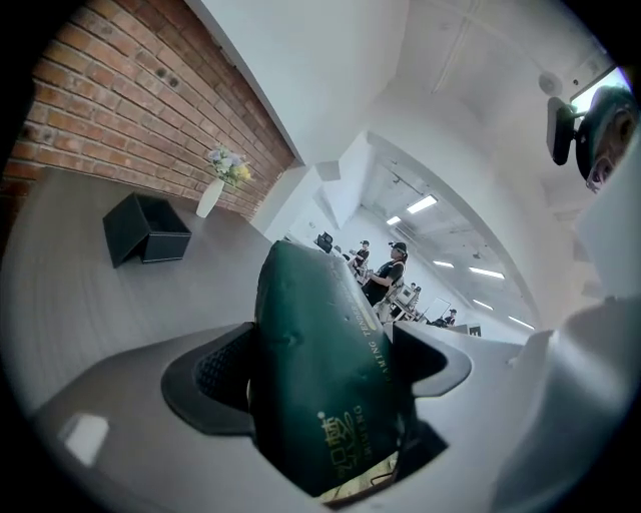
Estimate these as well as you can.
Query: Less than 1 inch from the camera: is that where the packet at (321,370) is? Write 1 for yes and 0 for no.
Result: 0
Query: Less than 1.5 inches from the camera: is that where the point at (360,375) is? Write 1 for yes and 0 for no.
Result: 0
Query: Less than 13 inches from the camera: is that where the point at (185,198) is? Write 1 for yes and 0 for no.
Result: 0
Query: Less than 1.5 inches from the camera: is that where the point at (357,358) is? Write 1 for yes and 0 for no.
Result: 0
